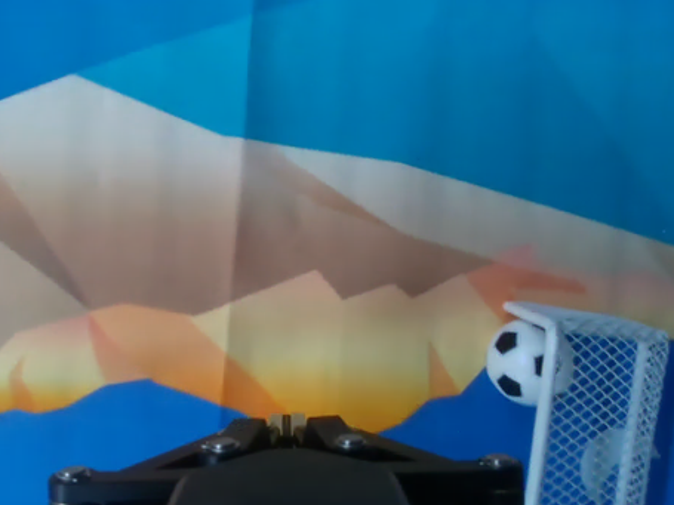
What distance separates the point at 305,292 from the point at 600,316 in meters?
0.126

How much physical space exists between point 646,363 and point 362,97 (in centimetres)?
16.9

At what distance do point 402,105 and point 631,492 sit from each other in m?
0.195

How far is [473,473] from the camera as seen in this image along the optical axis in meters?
0.120

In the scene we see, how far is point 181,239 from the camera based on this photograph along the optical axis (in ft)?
0.948

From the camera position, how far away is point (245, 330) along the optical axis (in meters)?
0.291

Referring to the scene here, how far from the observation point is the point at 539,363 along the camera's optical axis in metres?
0.265

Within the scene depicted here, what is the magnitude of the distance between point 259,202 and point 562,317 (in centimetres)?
13.5

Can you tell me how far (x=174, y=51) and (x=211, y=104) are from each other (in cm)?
2.8

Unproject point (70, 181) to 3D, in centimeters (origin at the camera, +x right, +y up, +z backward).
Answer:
(-11.6, 3.1, -28.6)

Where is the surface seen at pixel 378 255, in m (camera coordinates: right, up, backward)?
(0.018, -0.001, -0.294)

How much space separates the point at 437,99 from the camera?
295mm

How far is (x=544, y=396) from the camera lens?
0.859 ft

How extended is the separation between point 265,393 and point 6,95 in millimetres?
172

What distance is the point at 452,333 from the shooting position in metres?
0.297

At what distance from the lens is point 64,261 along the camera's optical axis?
28.6 cm

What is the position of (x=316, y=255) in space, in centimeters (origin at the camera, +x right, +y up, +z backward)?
(-0.9, -0.1, -29.3)

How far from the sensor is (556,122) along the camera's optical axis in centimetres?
29.8
